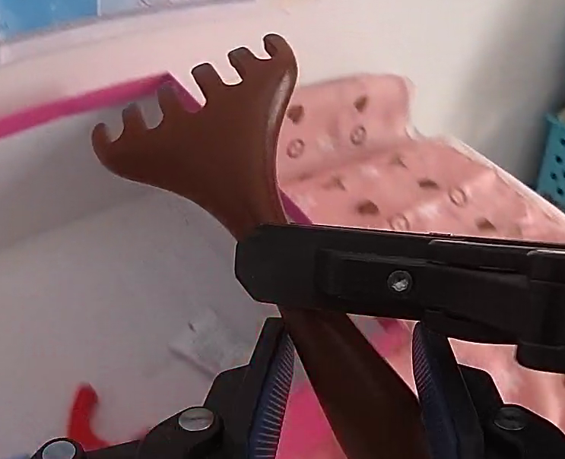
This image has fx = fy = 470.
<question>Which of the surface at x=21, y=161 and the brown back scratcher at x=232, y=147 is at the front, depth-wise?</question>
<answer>the brown back scratcher at x=232, y=147</answer>
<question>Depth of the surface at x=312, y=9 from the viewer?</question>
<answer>39.1 cm</answer>
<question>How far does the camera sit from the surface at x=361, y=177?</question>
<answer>43.1 cm</answer>
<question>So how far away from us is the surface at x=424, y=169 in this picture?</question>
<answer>44.9 cm</answer>
